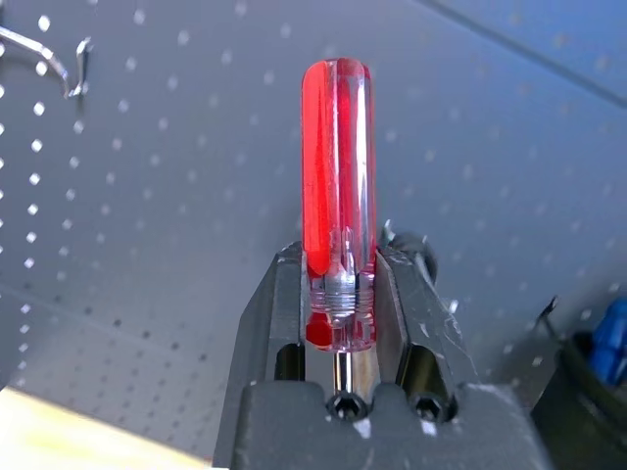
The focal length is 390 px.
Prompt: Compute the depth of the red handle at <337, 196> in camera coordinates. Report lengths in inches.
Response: 4 inches

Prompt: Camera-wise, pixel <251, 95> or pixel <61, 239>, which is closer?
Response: pixel <251, 95>

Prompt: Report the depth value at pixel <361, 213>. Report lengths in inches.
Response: 4 inches

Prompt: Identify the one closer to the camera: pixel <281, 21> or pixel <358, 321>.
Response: pixel <358, 321>

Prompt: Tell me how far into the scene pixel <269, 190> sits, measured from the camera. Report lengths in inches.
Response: 9 inches

